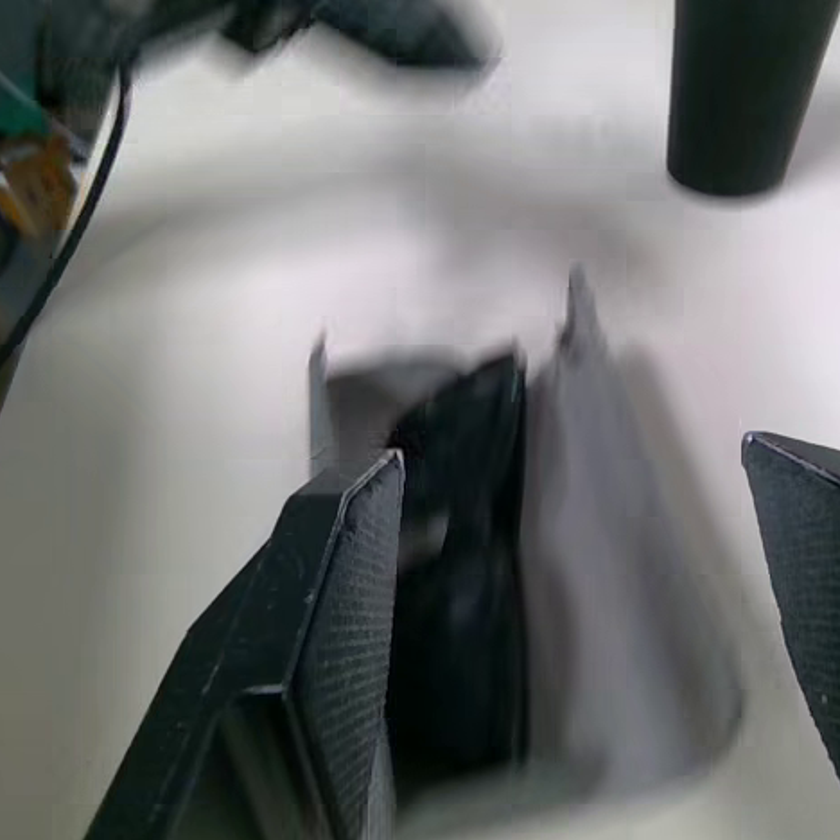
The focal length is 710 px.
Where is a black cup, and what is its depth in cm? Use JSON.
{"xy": [749, 54], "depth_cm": 29.2}
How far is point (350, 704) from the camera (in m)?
0.072
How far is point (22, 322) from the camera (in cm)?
32.0
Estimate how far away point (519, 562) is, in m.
0.220
